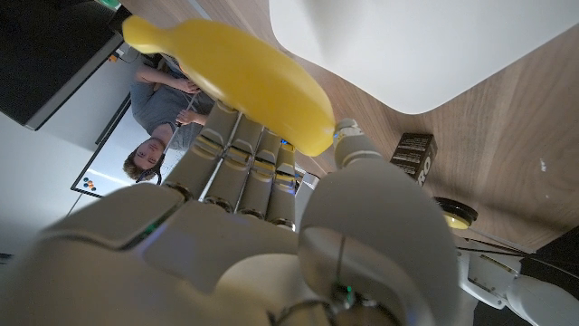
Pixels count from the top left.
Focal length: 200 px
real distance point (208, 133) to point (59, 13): 83.5 cm
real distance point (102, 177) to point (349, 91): 208.0 cm
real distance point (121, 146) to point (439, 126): 211.0 cm
